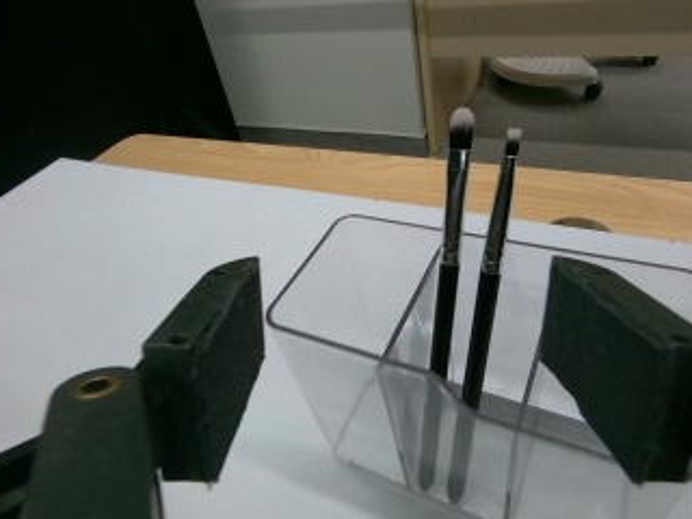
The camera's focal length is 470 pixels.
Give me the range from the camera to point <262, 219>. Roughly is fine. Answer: About 382 mm from the camera.
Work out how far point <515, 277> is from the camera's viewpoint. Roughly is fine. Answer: It's 172 mm away.
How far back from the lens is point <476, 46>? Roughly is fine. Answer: Close to 1289 mm.
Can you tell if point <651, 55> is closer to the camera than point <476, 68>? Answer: yep
